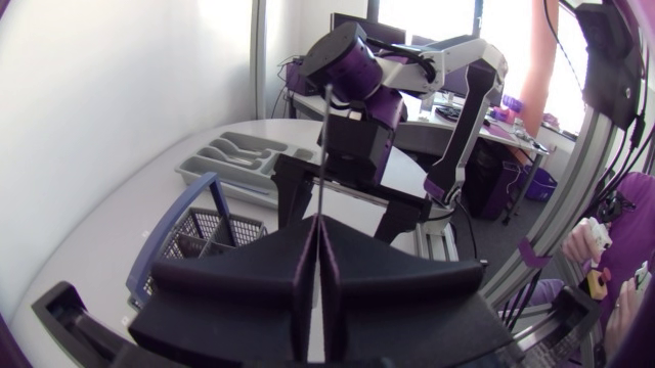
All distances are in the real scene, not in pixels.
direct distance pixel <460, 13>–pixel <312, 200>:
2475mm.
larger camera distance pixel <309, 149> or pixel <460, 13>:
Pixel <460, 13>.
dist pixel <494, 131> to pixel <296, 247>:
1808mm.
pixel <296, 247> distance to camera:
65mm.
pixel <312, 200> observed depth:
599mm.
